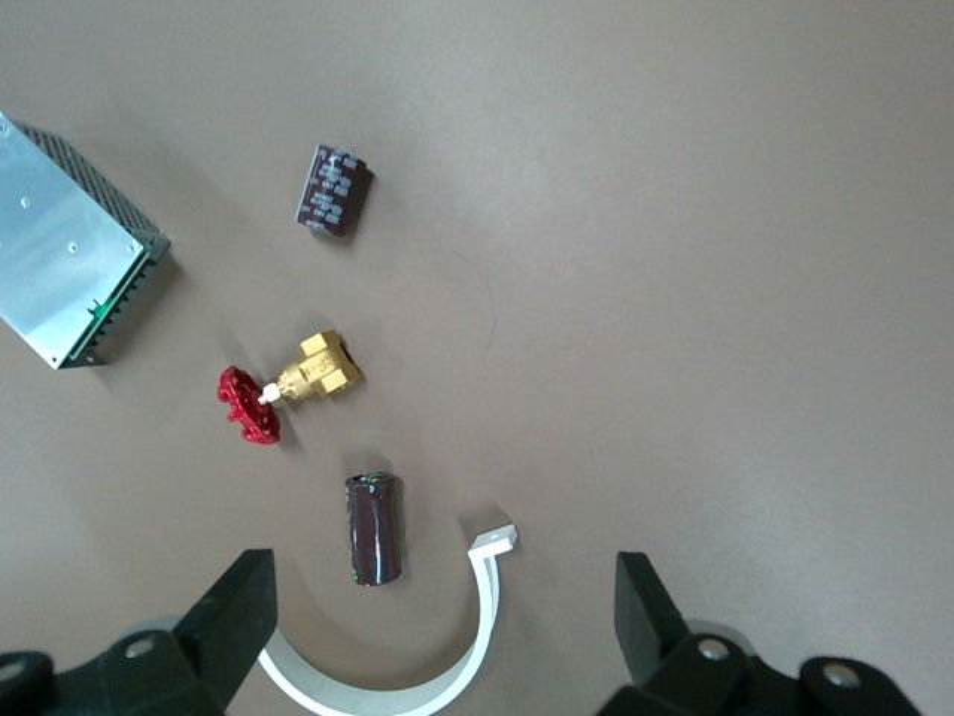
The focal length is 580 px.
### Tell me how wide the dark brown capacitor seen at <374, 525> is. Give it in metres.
0.031 metres.

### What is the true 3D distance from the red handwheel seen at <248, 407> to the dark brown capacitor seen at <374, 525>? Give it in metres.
0.100 metres.

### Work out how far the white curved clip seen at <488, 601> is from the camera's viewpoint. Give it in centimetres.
33.1 centimetres.

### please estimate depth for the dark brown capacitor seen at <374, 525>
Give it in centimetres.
33.9 centimetres.

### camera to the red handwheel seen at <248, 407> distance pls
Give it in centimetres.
33.1 centimetres.

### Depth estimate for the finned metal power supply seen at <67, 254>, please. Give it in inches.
13.5 inches.

